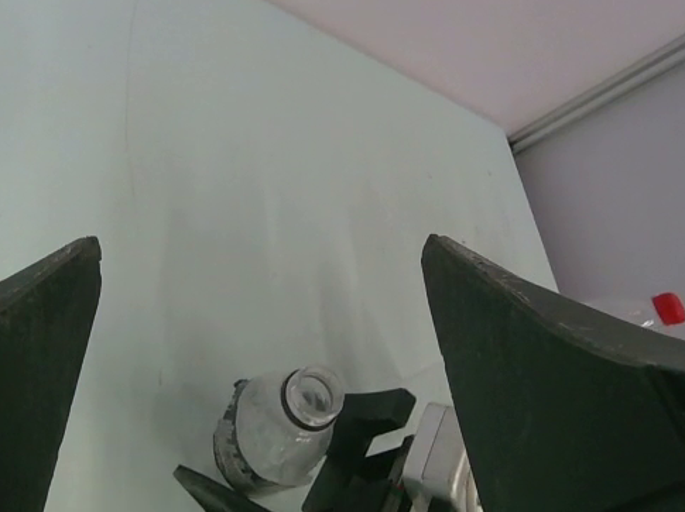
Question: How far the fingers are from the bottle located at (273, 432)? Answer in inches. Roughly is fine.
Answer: roughly 7 in

